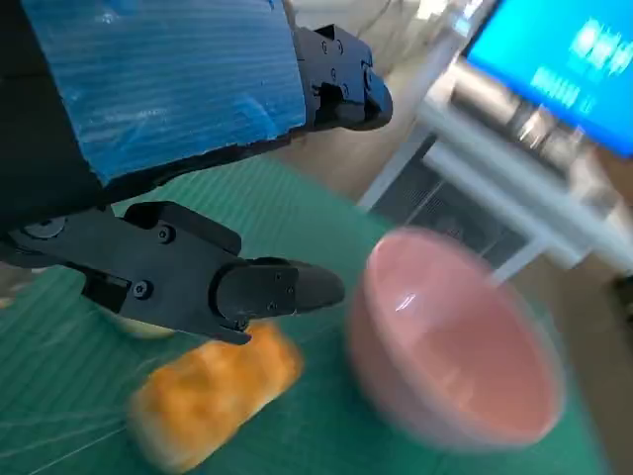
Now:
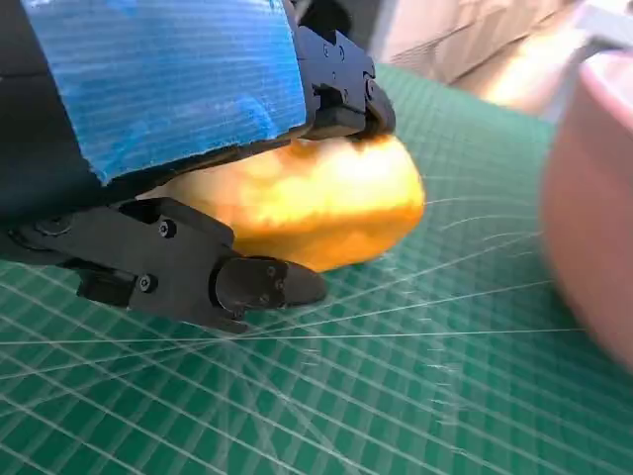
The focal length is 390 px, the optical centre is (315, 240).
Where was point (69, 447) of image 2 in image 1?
out of view
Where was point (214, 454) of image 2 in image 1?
out of view
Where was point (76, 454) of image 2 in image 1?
out of view
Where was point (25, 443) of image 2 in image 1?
out of view
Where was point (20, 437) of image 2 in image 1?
out of view
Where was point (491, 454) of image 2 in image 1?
out of view
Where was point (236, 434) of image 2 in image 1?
out of view
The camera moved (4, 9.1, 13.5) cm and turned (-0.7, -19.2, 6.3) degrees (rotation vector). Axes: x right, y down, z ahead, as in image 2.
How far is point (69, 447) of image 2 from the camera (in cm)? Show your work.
Match in image 1: out of view, so can't triangulate
Estimated depth ≈ 11.2 cm
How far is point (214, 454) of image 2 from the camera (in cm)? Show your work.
Match in image 1: out of view, so can't triangulate
Estimated depth ≈ 11.9 cm
